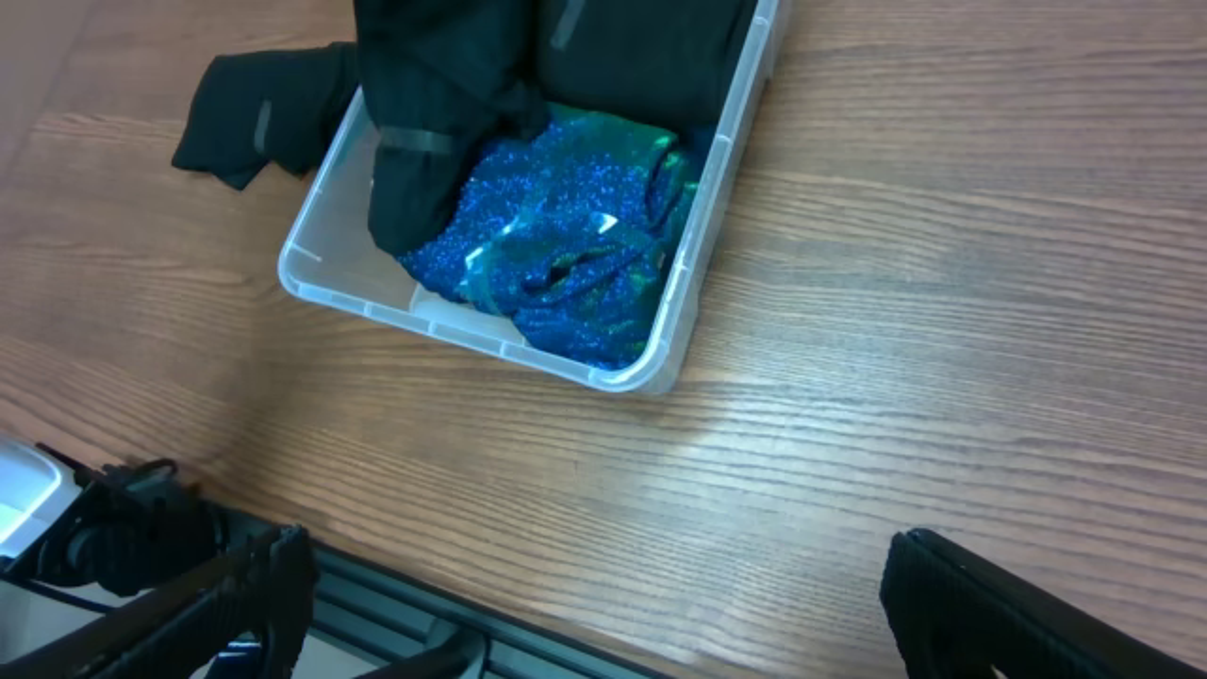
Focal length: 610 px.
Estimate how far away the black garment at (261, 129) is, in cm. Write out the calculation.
Real span ~ 15.4 cm
Edge pixels: (240, 189), (289, 51)
Span in pixels = sqrt((289 - 240)**2 + (189 - 51)**2) = 146 px
Depth = focal length * real span / span in pixels = 610 * 15.4 / 146 = 64.3 cm
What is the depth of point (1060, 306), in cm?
39.0
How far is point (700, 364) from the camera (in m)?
0.448
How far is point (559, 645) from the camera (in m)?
0.418
